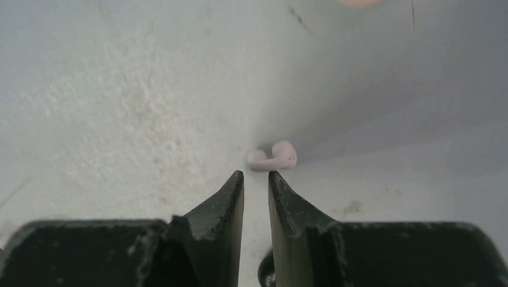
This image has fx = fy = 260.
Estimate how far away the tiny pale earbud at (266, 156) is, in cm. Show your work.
Actual size ≈ 2.8 cm
Endpoints: (247, 159), (296, 153)
Size in the image = √((296 − 247)² + (159 − 153)²) = 49 px
Depth = focal length × actual size / size in the image = 260 × 2.8 / 49 = 14.9 cm
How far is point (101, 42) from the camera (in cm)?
12.5
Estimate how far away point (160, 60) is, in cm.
12.9
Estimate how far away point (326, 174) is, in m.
0.16
